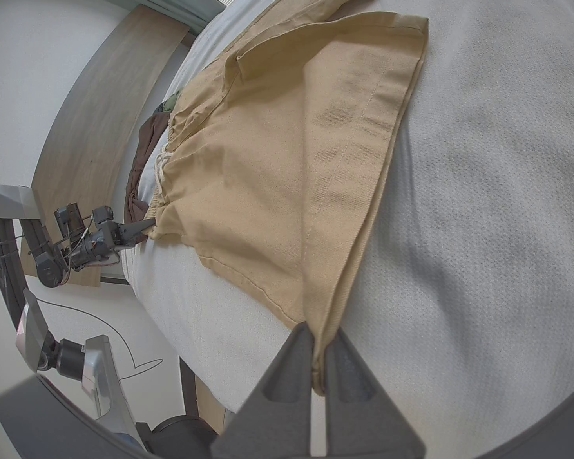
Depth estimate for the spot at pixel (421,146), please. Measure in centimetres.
Depth: 9.1cm.

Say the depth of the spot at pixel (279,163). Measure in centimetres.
The spot at pixel (279,163) sits about 15.1cm away.

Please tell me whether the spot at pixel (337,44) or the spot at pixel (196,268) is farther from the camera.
The spot at pixel (196,268) lies farther out.

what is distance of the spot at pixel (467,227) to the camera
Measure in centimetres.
The camera is 7.1cm from the spot at pixel (467,227).

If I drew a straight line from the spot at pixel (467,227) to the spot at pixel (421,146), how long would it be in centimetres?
Close to 5.0cm.

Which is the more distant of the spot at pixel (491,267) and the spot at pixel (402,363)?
That would be the spot at pixel (402,363).

